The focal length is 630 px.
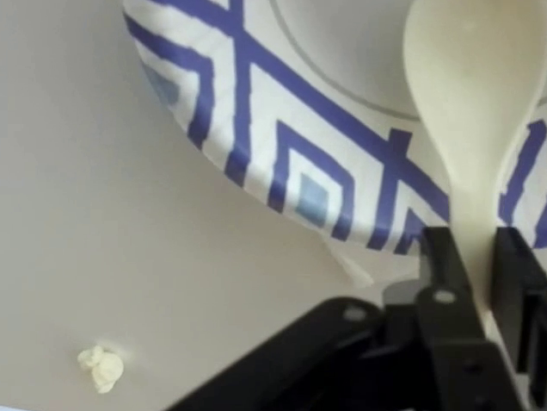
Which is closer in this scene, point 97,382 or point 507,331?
point 507,331

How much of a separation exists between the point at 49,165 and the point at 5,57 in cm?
4.3

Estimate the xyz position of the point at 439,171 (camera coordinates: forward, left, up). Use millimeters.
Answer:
(181, -49, 10)

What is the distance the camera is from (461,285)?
130 millimetres

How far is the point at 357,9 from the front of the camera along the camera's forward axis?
167 mm

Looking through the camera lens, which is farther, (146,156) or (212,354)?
(212,354)

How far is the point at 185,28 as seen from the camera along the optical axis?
14.4cm

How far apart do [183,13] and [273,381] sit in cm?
8.3

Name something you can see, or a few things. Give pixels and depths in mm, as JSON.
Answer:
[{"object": "spoon", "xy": [480, 52], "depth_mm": 153}]

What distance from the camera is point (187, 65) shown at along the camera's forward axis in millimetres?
147

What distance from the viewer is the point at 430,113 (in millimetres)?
158

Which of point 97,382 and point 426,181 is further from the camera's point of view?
point 97,382

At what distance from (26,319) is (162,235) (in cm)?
9.6

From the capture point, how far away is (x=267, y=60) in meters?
0.17

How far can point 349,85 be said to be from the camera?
0.18 metres

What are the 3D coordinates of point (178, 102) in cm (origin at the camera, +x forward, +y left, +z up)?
(15.2, 2.2, 2.4)

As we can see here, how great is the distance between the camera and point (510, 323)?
0.467 feet

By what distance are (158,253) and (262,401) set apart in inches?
6.60
